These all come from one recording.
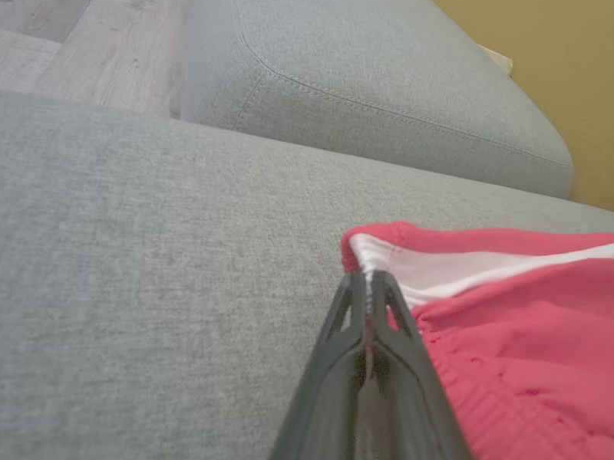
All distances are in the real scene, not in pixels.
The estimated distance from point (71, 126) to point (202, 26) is 0.415 m.
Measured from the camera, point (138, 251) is 0.130 m away.
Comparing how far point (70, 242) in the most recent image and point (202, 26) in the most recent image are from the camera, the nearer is point (70, 242) in the most recent image.
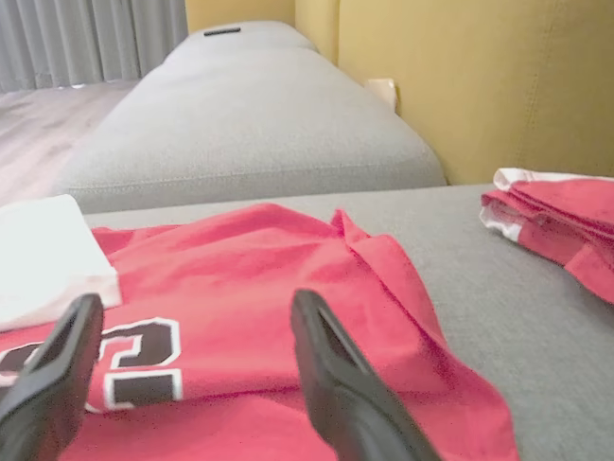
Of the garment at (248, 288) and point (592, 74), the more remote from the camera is point (592, 74).
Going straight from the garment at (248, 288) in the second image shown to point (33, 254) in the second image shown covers 0.126 m.
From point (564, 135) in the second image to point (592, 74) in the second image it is 0.063 m.
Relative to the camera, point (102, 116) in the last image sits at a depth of 2.468 m.
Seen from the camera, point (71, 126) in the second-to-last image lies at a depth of 0.172 m.
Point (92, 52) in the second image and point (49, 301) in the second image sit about 3.840 m from each other.
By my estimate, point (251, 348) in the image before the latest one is 0.114 m from the camera.
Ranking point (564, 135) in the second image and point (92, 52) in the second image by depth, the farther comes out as point (92, 52) in the second image.
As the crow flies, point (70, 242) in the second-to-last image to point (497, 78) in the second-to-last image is 0.678 m.
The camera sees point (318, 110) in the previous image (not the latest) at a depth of 0.387 m.
